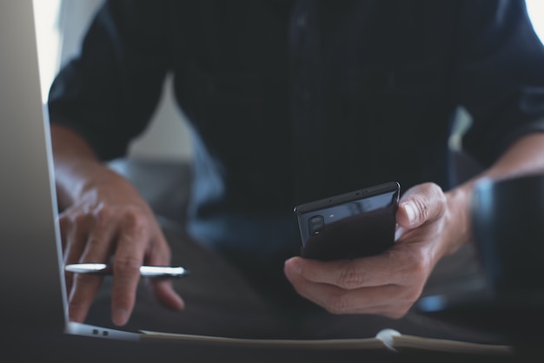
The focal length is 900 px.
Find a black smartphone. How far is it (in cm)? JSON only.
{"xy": [349, 223], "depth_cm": 66.9}
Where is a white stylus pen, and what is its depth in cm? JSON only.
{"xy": [142, 270], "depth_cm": 77.1}
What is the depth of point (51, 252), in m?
0.621
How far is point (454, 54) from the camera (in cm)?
104.5
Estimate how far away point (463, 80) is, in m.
1.038
